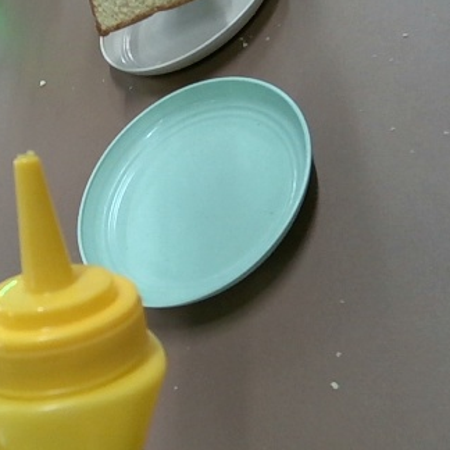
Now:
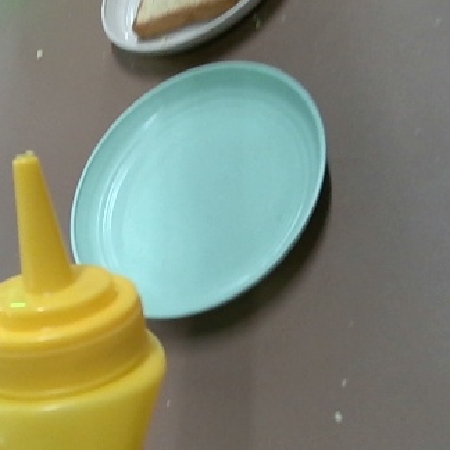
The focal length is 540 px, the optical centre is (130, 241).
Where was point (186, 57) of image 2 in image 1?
[180, 76]
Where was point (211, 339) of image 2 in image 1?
[213, 326]
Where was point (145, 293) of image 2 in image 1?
[145, 289]
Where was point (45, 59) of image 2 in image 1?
[47, 87]
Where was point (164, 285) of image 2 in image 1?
[164, 280]
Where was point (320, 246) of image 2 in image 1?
[310, 235]
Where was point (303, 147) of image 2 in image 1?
[290, 148]
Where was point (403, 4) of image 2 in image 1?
[374, 20]
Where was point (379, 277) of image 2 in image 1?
[365, 257]
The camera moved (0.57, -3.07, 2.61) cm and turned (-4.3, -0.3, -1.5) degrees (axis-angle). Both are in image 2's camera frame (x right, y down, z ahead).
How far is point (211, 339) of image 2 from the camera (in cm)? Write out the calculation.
Match in image 1: (213, 326)
Lens distortion: small
Corrected for the turn = (213, 326) rotated by (4.3, 0.3, 1.5) degrees = (213, 287)
Parallax in y = 287 − 339 = -52 px
Pixels from centre = 287 − 241 = 46 px
Depth = (focal length × move down − pixels from centre × move ahead) / parallax = (540 × (-3.07) − 46 × 2.61) / (-52) = (-1657.8 − 120.06) / (-52) = -1777.86 / (-52) = 34.2 cm
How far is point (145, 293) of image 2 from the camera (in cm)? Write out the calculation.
Match in image 1: (145, 289)
Lens distortion: small
Corrected for the turn = (145, 289) rotated by (4.3, 0.3, 1.5) degrees = (147, 249)
Parallax in y = 249 − 293 = -44 px
Pixels from centre = 249 − 241 = 8 px
Depth = (focal length × move down − pixels from centre × move ahead) / parallax = (540 × (-3.07) − 8 × 2.61) / (-44) = (-1657.8 − 20.88) / (-44) = -1678.68 / (-44) = 38.2 cm
